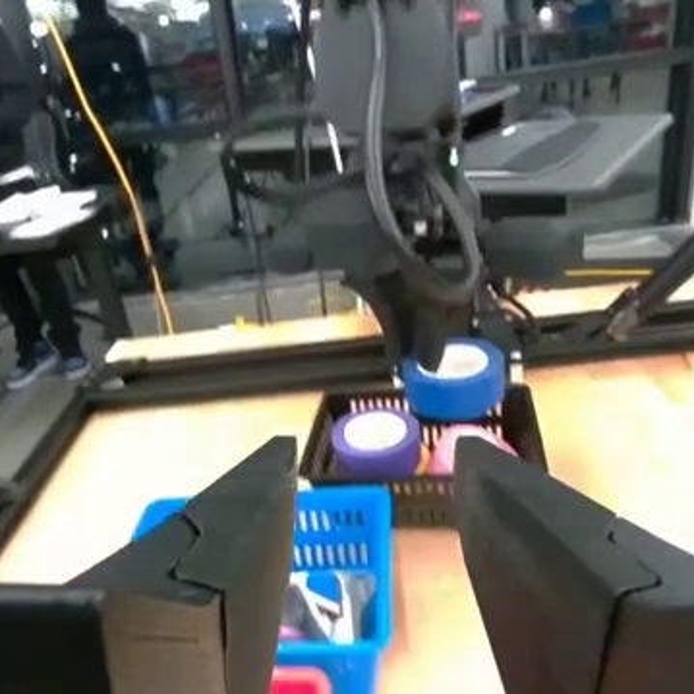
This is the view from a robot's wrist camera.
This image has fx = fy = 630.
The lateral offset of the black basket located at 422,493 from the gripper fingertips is 0.058 meters to the right.
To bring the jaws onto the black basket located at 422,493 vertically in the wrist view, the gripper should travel 0.166 meters down.
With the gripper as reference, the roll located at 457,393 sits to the right.
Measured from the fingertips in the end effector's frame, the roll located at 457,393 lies 0.078 meters to the right, 0.101 meters down and 0.264 meters forward.
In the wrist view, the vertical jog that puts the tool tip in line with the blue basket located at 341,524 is 0.173 meters down.
